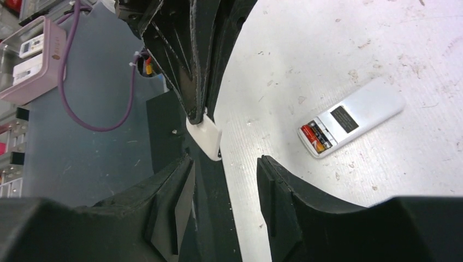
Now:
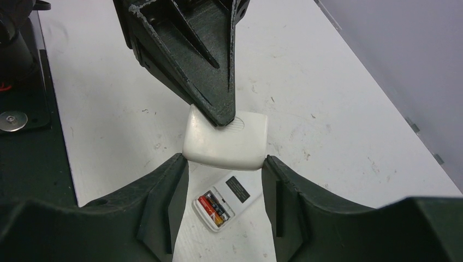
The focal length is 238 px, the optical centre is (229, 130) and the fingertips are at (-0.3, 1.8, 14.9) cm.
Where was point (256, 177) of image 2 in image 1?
[373, 107]
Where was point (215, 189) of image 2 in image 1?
[319, 119]
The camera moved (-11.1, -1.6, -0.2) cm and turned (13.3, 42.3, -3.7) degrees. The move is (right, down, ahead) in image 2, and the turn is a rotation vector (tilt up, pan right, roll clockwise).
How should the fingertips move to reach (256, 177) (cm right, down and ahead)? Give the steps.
In image 1: (373, 107)
Lens distortion: small
With the camera's turn undone = (373, 107) rotated by (-13.3, -42.3, 3.7) degrees = (181, 167)
Disparity in x = 181 − 256 = -75 px
Pixels from centre = 181 − 229 = -48 px
Depth = (focal length × move right − pixels from centre × move ahead) ÷ disparity = (238 × (-11.1) − (-48) × (-0.2)) ÷ (-75) = (-2641.8 − 9.6) ÷ (-75) = -2651.4 ÷ (-75) = 35.4 cm
Right of the camera = (x − centre x) × depth ÷ focal length = (256 − 229) × 35.4 ÷ 238 = 4.0 cm
Down from the camera = (y − centre y) × depth ÷ focal length = (177 − 130) × 35.4 ÷ 238 = 7.0 cm
Offset = (right, down, depth) − fingertips = (4.0, 7.0, 35.4) − (-0.3, 1.8, 14.9) = (4.3, 5.2, 20.5) cm
If I closed now, would that point be between the fingertips? no
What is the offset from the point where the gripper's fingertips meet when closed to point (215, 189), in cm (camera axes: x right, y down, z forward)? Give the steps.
In image 1: (319, 119)
Lens distortion: small
With the camera's turn undone = (319, 119) rotated by (-13.3, -42.3, 3.7) degrees = (133, 178)
Disparity in x = 133 − 215 = -82 px
Pixels from centre = 133 − 229 = -96 px
Depth = (focal length × move right − pixels from centre × move ahead) ÷ disparity = (238 × (-11.1) − (-96) × (-0.2)) ÷ (-82) = (-2641.8 − 19.2) ÷ (-82) = -2661 ÷ (-82) = 32.5 cm
Right of the camera = (x − centre x) × depth ÷ focal length = (215 − 229) × 32.5 ÷ 238 = -1.9 cm
Down from the camera = (y − centre y) × depth ÷ focal length = (189 − 130) × 32.5 ÷ 238 = 8.1 cm
Offset = (right, down, depth) − fingertips = (-1.9, 8.1, 32.5) − (-0.3, 1.8, 14.9) = (-1.6, 6.3, 17.6) cm
If I closed now, would that point be between the fingertips? no
